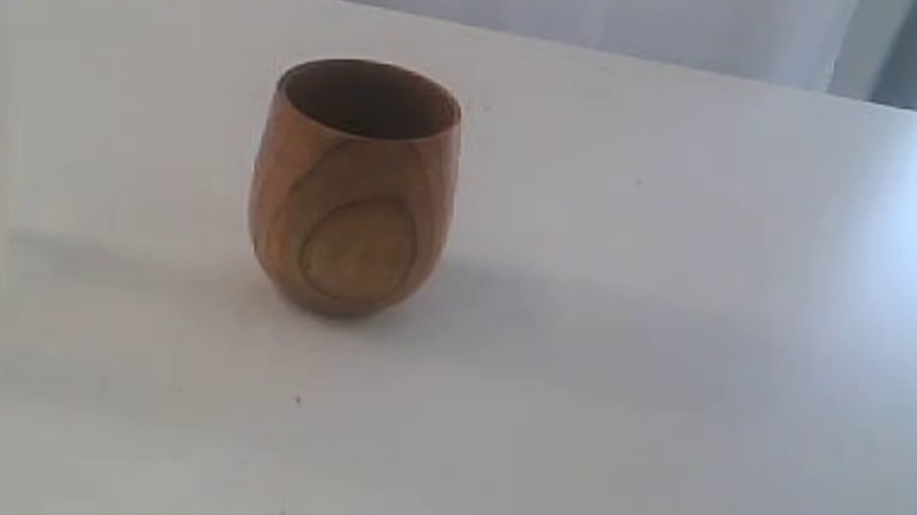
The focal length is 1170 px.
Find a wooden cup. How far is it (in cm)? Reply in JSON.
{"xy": [350, 202], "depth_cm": 39.2}
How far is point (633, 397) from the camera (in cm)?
42.3
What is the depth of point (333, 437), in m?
0.383
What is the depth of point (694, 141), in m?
0.620
